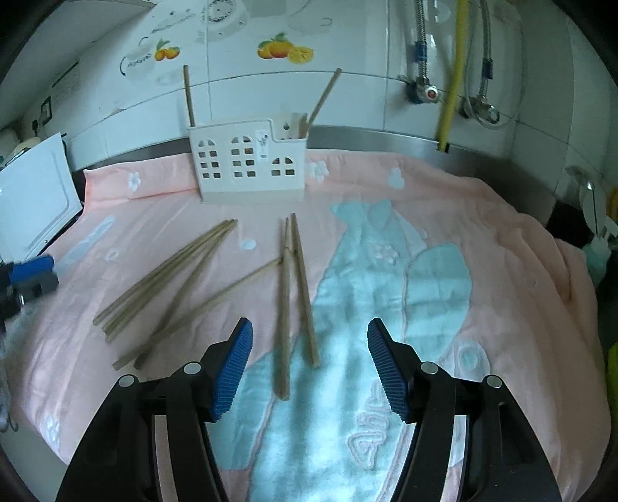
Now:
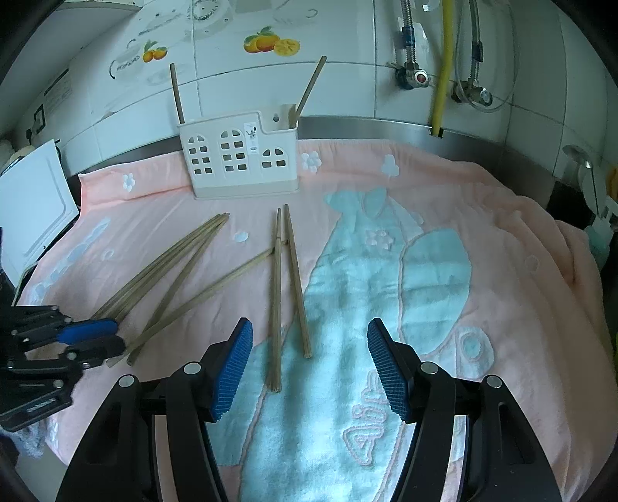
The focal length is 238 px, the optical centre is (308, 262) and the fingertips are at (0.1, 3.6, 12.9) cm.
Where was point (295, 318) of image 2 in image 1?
[303, 328]
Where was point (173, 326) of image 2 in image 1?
[181, 331]
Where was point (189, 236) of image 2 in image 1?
[196, 241]
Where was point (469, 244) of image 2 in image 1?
[470, 260]
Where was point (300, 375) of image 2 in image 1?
[308, 384]
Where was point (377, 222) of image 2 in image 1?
[383, 235]
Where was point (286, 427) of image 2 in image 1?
[294, 433]
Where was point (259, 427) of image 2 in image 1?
[268, 433]
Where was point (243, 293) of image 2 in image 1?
[251, 301]
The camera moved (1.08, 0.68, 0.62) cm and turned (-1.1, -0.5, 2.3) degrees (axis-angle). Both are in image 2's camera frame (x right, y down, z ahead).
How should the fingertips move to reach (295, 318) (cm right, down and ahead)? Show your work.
In image 1: (303, 328)
Lens distortion: small
With the camera's turn undone = (303, 328) rotated by (1.1, 0.5, -2.3) degrees = (308, 323)
Shift in x = 308 - 295 = 13 px
Pixels from centre = 308 - 308 = 0 px
Depth = (focal length * move right - pixels from centre * move ahead) / shift = (238 * 1.08 - 0 * 0.62) / 13 = (257.04 - 0) / 13 = 257.04 / 13 = 19.8 cm
Right of the camera = (x - centre x) * depth / focal length = (295 - 308) * 19.8 / 238 = -1.1 cm
Down from the camera = (y - centre y) * depth / focal length = (318 - 262) * 19.8 / 238 = 4.7 cm
Offset = (right, down, depth) - fingertips = (-1.1, 4.7, 19.8) - (0.1, 3.6, 12.9) = (-1.2, 1.1, 6.9) cm
Between the fingers? no
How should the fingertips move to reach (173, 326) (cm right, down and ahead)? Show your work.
In image 1: (181, 331)
Lens distortion: too large to triangulate
Estimated depth ~ 19.1 cm
Right of the camera ~ -12.6 cm
Down from the camera ~ 5.9 cm
Offset = (right, down, depth) - fingertips = (-12.6, 5.9, 19.1) - (0.1, 3.6, 12.9) = (-12.7, 2.3, 6.2) cm
Between the fingers? no
